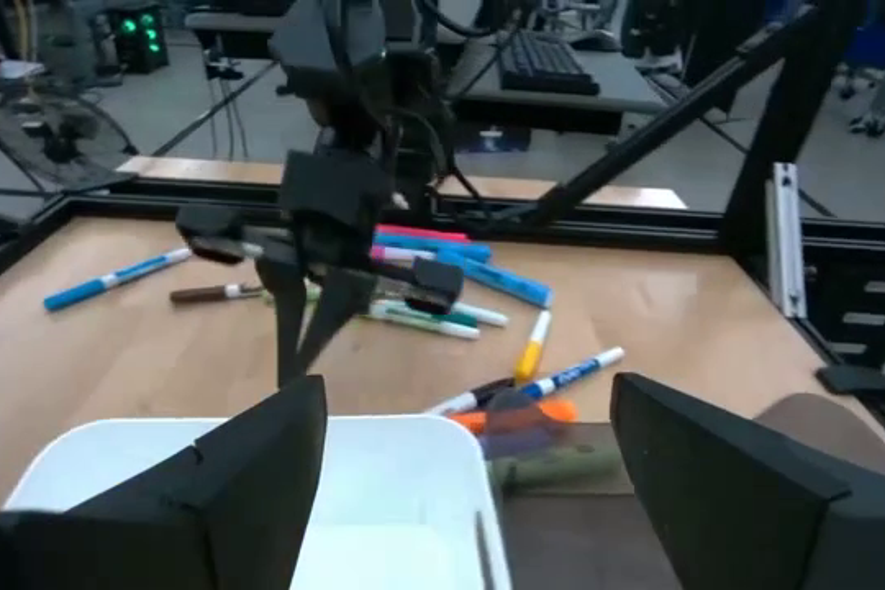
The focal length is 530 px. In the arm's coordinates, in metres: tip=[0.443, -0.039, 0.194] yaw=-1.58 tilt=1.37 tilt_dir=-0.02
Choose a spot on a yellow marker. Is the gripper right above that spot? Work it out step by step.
Yellow marker: pixel (533, 351)
Where the gripper would land: below the image
Offset right in the image ≈ 0.091 m
Offset up in the image ≈ 0.249 m
Image right, in the arm's axes = (cos(yaw), sin(yaw)) = (cos(-1.58), sin(-1.58)) = (-0.009, -1.000)
Image up, in the arm's axes = (-sin(yaw), cos(yaw)) = (1.000, -0.009)
Move = offset right * image right + offset up * image up = 0.091 * (-0.009, -1.000) + 0.249 * (1.000, -0.009) = (0.248, -0.093) m
Goal = tip + move = (0.443, -0.039) + (0.248, -0.093) = (0.691, -0.132) m
Length of the move = sqrt(0.248^2 + (-0.093)^2) = 0.265 m
Lined up (within 0.02 m)? 0.265 >= 0.02, so no
